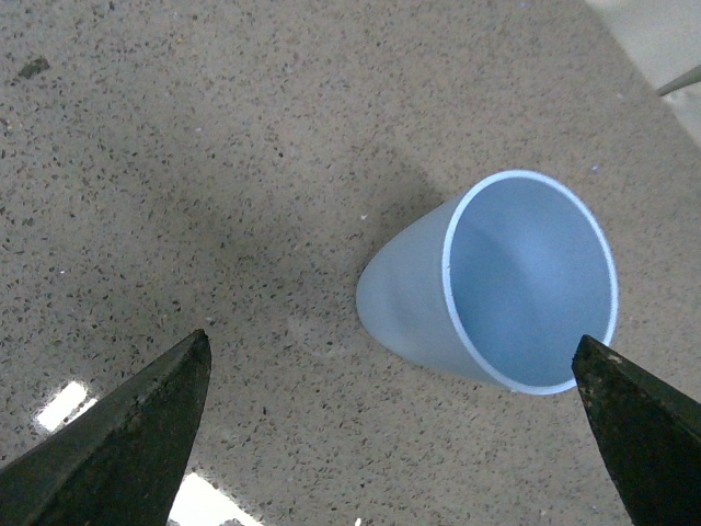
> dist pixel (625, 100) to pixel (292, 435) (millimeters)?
374 mm
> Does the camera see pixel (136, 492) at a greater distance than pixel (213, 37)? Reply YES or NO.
NO
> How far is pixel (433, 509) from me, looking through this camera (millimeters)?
236 mm
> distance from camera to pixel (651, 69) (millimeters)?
373 mm
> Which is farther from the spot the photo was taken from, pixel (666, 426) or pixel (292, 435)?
pixel (292, 435)
